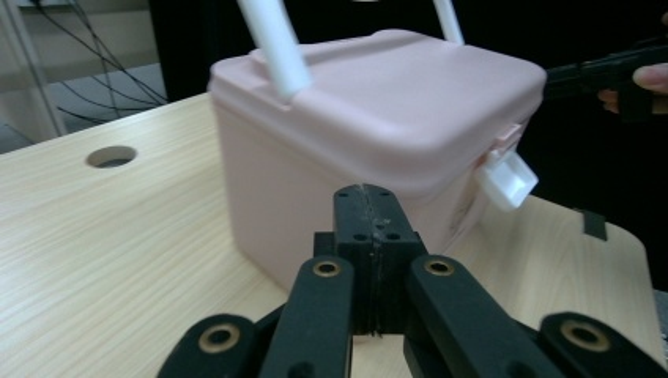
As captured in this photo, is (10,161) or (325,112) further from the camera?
(10,161)

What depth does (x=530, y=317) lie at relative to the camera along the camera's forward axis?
0.260m

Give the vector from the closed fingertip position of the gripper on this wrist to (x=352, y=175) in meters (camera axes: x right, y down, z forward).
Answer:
(-0.002, -0.013, 0.035)

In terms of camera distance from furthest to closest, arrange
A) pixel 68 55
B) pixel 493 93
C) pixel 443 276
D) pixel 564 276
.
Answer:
pixel 68 55 > pixel 564 276 > pixel 493 93 > pixel 443 276

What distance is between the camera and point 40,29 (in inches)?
46.65

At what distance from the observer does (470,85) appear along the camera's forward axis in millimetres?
194

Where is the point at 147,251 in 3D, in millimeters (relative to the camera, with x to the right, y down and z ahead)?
(-149, 49, 271)

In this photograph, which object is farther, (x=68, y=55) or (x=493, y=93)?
(x=68, y=55)

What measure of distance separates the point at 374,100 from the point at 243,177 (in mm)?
103

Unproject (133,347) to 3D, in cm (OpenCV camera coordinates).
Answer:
(-12.3, 9.7, 20.8)

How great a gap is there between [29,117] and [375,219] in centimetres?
179.3

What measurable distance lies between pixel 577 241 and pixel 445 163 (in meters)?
0.280

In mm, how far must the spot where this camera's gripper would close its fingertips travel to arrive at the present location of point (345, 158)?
42

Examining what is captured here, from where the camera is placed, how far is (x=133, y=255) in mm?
266

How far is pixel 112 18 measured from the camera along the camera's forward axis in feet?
4.287

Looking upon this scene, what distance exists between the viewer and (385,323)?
0.079 m

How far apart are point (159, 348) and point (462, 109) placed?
0.730 feet

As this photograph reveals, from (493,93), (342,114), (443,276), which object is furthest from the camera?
(493,93)

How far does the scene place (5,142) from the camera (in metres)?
1.453

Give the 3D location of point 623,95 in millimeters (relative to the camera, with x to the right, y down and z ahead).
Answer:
(229, -75, 269)

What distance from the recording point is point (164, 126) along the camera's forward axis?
17.51 inches

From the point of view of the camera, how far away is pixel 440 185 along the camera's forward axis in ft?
0.490

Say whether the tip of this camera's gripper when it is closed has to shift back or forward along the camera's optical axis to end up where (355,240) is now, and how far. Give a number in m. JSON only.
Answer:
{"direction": "back", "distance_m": 0.036}

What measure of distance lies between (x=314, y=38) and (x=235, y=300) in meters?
1.115

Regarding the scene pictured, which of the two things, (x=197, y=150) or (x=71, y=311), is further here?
(x=197, y=150)

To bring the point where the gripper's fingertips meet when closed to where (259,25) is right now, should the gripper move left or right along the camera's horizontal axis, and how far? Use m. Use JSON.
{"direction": "left", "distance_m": 0.044}

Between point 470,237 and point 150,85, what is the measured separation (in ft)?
5.238
